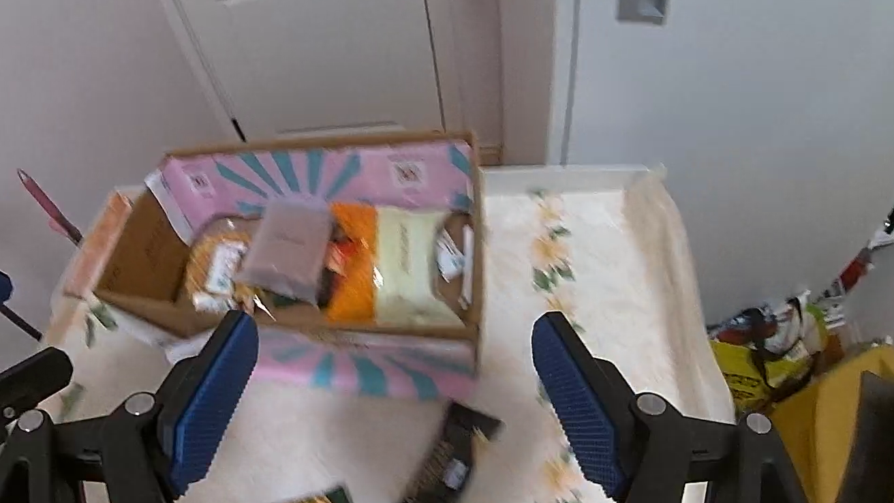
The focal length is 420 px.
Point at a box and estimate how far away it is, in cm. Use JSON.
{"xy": [369, 374], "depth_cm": 28.9}
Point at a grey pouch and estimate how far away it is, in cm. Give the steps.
Position in the image: (287, 249)
Edges: (252, 234), (325, 256)
Apparent size = √((325 - 252)² + (256 - 234)²) = 76 px
Physical size ≈ 6.9 cm
Depth = focal length · physical size / apparent size = 420 · 6.9 / 76 = 38.1 cm
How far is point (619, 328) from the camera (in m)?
0.292
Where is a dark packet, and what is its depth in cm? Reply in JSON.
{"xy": [445, 469], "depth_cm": 24.4}
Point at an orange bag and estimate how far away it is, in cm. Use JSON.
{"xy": [353, 262], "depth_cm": 31.5}
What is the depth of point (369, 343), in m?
0.239
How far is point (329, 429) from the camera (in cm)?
28.5
